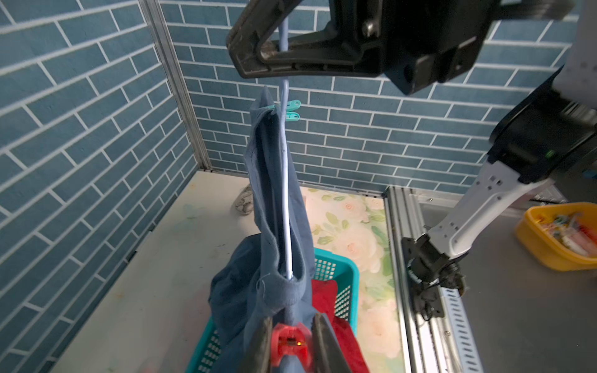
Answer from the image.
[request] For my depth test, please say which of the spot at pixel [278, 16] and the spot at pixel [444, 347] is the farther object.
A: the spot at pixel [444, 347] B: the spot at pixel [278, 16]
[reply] A
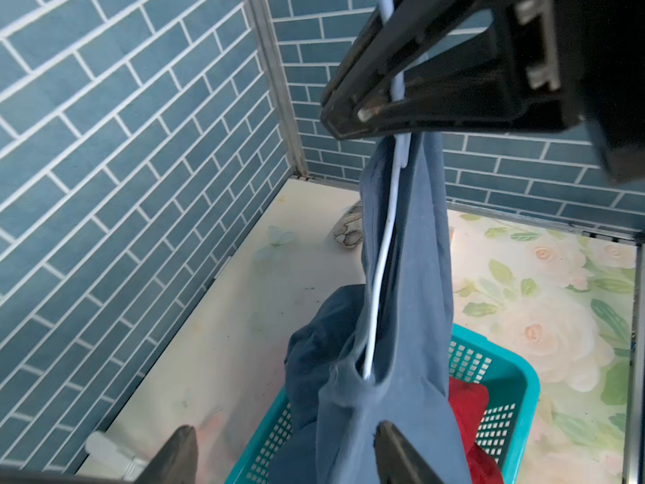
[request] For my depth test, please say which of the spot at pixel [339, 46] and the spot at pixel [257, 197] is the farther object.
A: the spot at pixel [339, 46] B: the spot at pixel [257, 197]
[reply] B
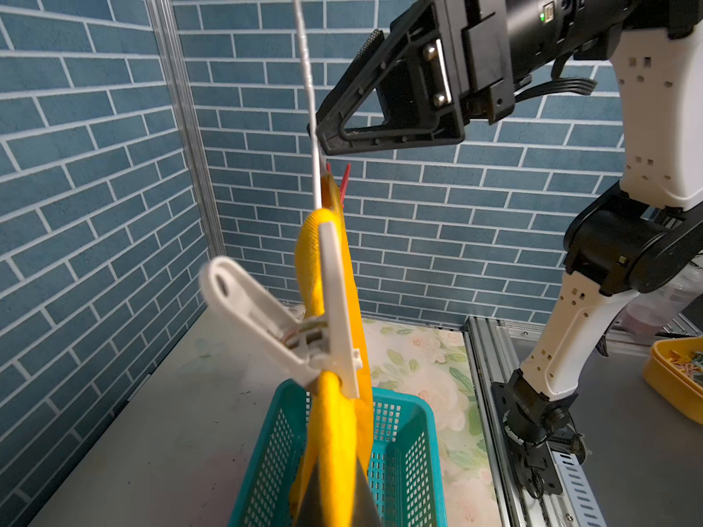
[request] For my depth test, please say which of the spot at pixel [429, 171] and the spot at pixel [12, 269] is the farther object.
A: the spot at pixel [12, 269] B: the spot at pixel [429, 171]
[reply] B
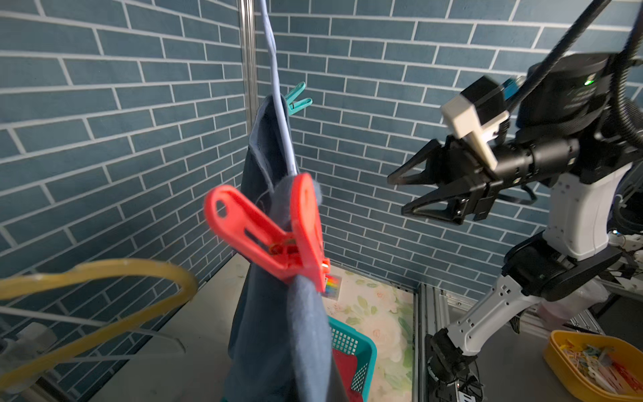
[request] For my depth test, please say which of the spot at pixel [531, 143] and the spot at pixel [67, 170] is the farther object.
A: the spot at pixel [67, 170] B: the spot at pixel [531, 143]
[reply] A
